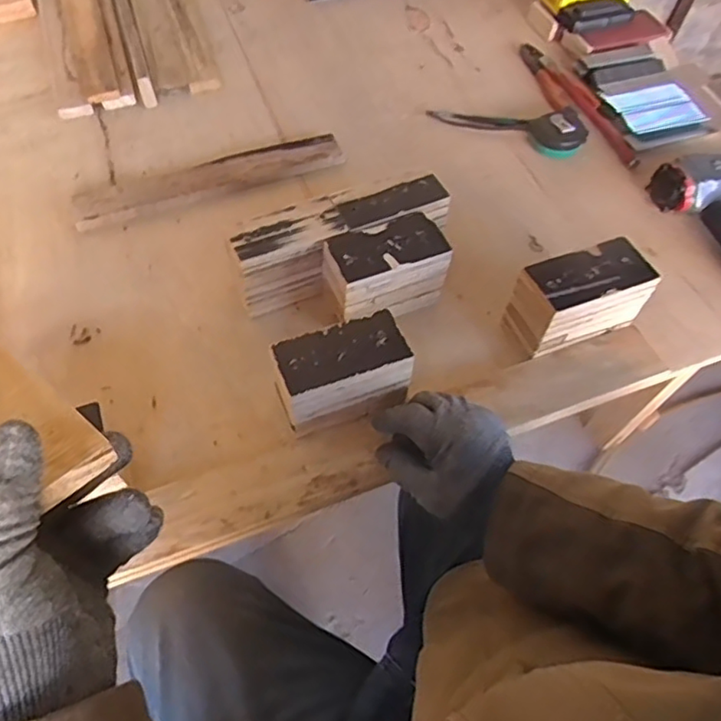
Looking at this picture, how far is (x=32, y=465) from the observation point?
10.62 inches

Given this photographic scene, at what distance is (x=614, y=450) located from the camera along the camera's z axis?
127.1cm

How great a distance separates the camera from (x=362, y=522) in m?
1.148

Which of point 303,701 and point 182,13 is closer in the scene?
point 303,701

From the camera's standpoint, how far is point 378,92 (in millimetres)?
853

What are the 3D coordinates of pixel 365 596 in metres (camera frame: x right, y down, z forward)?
(0.005, 0.403, 1.085)

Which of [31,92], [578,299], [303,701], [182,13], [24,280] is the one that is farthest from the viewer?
[182,13]

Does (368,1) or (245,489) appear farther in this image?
(368,1)

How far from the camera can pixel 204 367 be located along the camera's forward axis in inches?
25.01

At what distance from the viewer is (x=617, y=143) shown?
797mm

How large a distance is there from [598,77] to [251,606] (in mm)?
825

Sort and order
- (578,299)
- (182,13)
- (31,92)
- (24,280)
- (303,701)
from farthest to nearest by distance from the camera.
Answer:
(182,13) > (31,92) > (24,280) > (578,299) > (303,701)

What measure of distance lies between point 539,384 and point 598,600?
229 millimetres

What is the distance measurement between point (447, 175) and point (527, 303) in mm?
247

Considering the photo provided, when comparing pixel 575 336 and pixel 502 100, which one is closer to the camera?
pixel 575 336

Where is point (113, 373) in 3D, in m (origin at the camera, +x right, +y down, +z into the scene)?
(-0.255, 0.013, 0.612)

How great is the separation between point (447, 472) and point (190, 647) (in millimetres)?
289

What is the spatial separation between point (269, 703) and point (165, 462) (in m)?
0.220

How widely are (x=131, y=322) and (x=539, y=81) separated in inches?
26.46

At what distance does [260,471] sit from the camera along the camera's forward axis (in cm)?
55.8

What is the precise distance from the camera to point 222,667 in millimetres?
547

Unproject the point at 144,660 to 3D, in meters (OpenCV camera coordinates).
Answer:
(-0.201, 0.275, 0.570)

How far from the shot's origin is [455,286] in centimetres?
70.7
